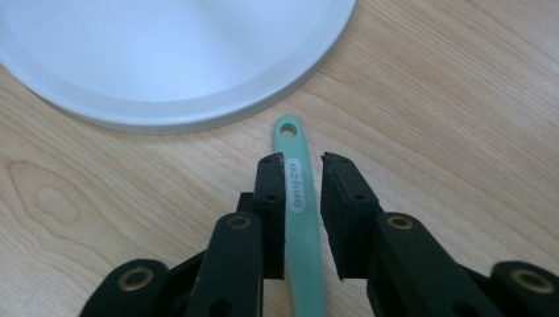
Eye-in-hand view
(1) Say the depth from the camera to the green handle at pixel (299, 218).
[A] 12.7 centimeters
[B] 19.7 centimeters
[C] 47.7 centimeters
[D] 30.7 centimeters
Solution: A
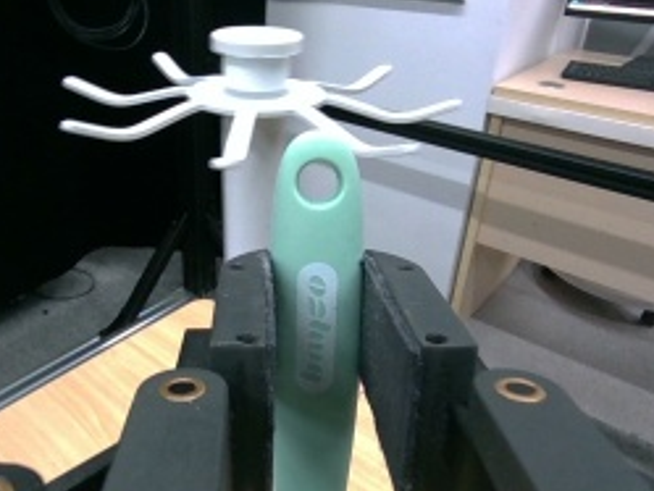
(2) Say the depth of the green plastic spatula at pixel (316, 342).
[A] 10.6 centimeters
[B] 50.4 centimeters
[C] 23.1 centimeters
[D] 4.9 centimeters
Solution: A
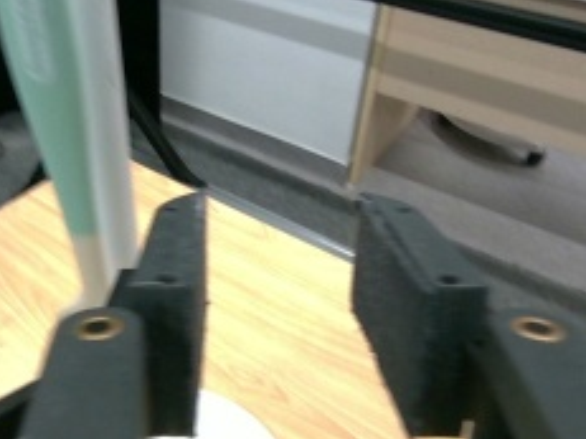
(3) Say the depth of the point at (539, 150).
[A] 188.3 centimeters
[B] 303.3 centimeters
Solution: A
